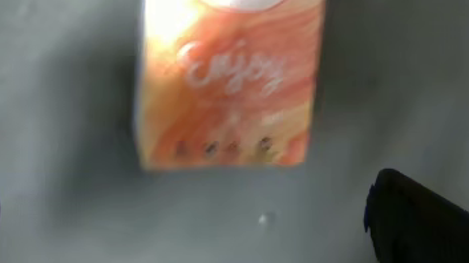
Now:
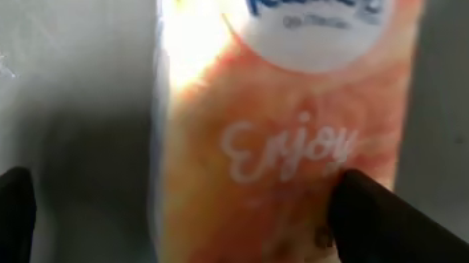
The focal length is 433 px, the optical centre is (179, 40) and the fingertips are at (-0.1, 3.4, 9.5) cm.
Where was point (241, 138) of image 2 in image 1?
[194, 54]
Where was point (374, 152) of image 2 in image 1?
[296, 75]
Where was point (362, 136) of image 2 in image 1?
[286, 62]
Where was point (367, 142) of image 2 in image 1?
[290, 67]
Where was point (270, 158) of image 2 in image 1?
[215, 71]
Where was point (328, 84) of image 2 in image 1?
[256, 20]
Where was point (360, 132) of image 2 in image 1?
[284, 59]
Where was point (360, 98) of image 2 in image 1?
[282, 33]
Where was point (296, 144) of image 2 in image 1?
[237, 64]
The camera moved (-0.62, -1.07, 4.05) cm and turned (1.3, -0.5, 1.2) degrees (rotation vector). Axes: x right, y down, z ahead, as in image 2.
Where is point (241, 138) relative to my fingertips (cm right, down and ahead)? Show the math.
In image 1: (194, 54)
Lens distortion: small
Without the rotation = (194, 54) rotated by (-1.3, 0.5, -1.2) degrees = (198, 63)
Disparity in y = 63 - 138 = -75 px
Pixels from centre = 63 - 40 = 23 px
Depth = (focal length × move down - pixels from centre × move ahead) / disparity = (433 × (-1.07) - 23 × 4.05) / (-75) = (-463.31 - 93.15) / (-75) = -556.46 / (-75) = 7.4 cm
Right of the camera = (x - centre x) × depth / focal length = (241 - 179) × 7.4 / 433 = 1.1 cm
Down from the camera = (y - centre y) × depth / focal length = (138 - 40) × 7.4 / 433 = 1.7 cm
Offset = (right, down, depth) - fingertips = (1.1, 1.7, 7.4) - (-0.1, 3.4, 9.5) = (1.2, -1.7, -2.1) cm
Would the fingertips close on that exact spot? no
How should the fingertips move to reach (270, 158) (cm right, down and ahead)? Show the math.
In image 1: (215, 71)
Lens distortion: small
Without the rotation = (215, 71) rotated by (-1.3, 0.5, -1.2) degrees = (220, 80)
Disparity in y = 80 - 158 = -78 px
Pixels from centre = 80 - 40 = 40 px
Depth = (focal length × move down - pixels from centre × move ahead) / disparity = (433 × (-1.07) - 40 × 4.05) / (-78) = (-463.31 - 162) / (-78) = -625.31 / (-78) = 8.0 cm
Right of the camera = (x - centre x) × depth / focal length = (270 - 179) × 8.0 / 433 = 1.7 cm
Down from the camera = (y - centre y) × depth / focal length = (158 - 40) × 8.0 / 433 = 2.2 cm
Offset = (right, down, depth) - fingertips = (1.7, 2.2, 8.0) - (-0.1, 3.4, 9.5) = (1.8, -1.2, -1.5) cm
Would the fingertips close on that exact spot? maybe
